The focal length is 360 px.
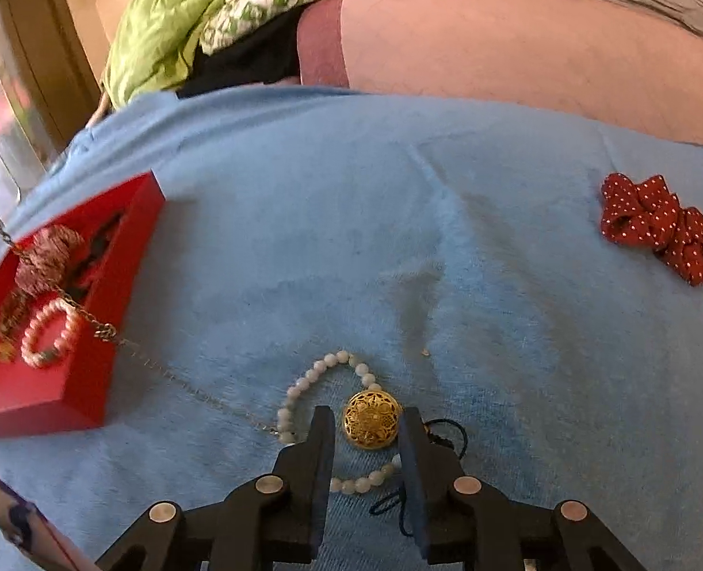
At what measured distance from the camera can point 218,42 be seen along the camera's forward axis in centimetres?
49.7

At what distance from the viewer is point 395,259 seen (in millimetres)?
199

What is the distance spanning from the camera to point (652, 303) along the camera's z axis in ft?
0.484

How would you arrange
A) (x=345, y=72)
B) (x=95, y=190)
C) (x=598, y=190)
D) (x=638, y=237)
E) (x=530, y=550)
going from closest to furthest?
(x=530, y=550), (x=638, y=237), (x=598, y=190), (x=95, y=190), (x=345, y=72)

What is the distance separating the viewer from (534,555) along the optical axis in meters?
0.055

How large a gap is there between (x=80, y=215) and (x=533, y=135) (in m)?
0.470

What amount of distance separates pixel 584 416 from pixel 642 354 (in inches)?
2.10

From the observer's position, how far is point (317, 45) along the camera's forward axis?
457 millimetres

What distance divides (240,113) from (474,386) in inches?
18.37

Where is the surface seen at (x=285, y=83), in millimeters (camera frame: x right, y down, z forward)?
(-118, -361, 547)

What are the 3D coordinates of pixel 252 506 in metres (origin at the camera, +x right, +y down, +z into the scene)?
(-0.022, 0.048, 0.064)

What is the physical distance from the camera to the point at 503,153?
27.2 centimetres

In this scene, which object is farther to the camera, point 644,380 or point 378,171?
point 378,171

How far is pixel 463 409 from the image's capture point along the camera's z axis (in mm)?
132

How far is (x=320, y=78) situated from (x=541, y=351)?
0.511m

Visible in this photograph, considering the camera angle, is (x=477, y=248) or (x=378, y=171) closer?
(x=477, y=248)

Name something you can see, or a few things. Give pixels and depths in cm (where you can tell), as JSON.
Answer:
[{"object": "pearl bracelet", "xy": [310, 378]}, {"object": "gold filigree ball", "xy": [371, 421], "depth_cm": 13.0}]

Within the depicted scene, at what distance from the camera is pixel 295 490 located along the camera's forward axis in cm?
7.4
